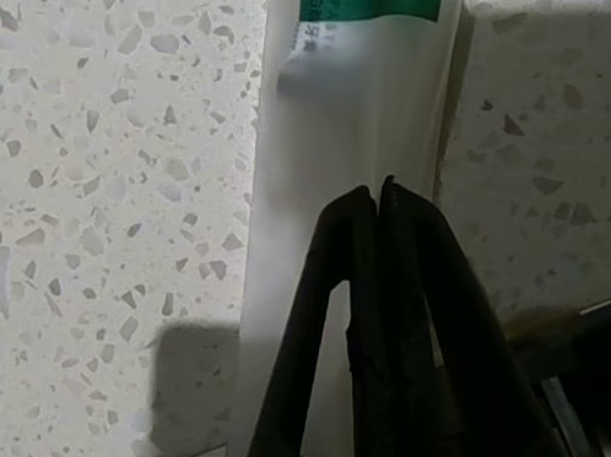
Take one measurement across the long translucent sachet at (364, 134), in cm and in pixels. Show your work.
Actual size ≈ 3.3 cm
Edges: (258, 123), (442, 142)
Size in the image = √((442 - 258)² + (142 - 123)²) = 185 px
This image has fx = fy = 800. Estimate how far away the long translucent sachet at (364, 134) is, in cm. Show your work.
Depth = focal length × actual size / size in the image = 800 × 3.3 / 185 = 14.3 cm
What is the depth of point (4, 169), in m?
0.155
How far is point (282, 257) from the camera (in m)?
0.140
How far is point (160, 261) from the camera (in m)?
0.154
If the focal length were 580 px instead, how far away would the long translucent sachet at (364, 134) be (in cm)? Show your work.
Depth = focal length × actual size / size in the image = 580 × 3.3 / 185 = 10.3 cm
